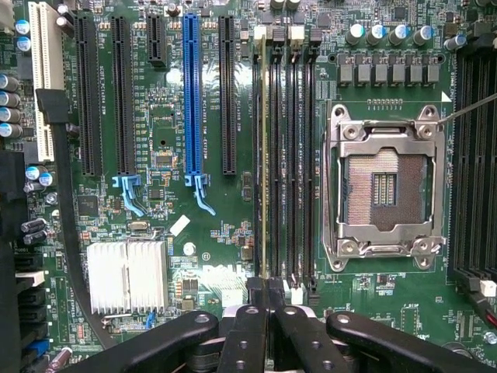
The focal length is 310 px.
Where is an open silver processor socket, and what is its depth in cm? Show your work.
Pixel: (385, 189)
Opposite edges: (382, 121), (383, 257)
Apparent size = √((383 − 382)² + (257 − 121)²) = 136 px
True size ≈ 8.4 cm
Distance = focal length × true size ÷ apparent size = 310 × 8.4 ÷ 136 = 19.1 cm
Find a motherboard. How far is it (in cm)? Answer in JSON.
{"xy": [171, 155], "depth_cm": 18.7}
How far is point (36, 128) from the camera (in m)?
0.18
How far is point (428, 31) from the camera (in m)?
0.18
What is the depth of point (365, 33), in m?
0.18
